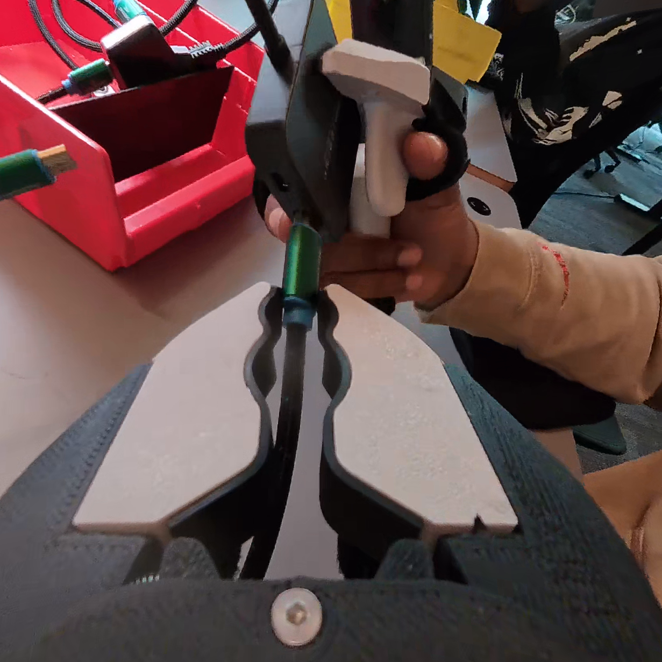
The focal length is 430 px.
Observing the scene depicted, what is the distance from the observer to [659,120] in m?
4.36

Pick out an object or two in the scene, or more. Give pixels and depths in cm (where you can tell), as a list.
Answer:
- black switch [300, 134]: 12.3 cm
- green plug [301, 260]: 13.0 cm
- HDMI cable [286, 391]
- loose plug [7, 176]: 12.5 cm

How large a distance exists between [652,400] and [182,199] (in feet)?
1.33

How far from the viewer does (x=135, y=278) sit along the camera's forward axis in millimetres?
294

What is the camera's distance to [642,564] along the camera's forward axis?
0.31 m

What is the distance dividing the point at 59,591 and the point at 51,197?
27.7 cm

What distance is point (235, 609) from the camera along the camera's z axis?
0.05 metres

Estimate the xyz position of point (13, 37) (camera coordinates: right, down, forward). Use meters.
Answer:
(-0.299, -0.275, 0.376)

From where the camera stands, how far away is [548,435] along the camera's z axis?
369 millimetres

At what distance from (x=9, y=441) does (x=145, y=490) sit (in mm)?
199

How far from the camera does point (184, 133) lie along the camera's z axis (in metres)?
0.36

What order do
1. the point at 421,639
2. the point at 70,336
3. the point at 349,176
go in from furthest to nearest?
the point at 70,336 → the point at 349,176 → the point at 421,639

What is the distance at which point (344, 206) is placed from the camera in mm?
159

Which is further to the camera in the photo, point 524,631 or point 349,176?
point 349,176

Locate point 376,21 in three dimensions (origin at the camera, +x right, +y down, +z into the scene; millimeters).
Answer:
(24, -174, 240)

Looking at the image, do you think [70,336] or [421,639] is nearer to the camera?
[421,639]

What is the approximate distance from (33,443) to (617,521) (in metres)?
0.42

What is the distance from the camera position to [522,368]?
379 millimetres
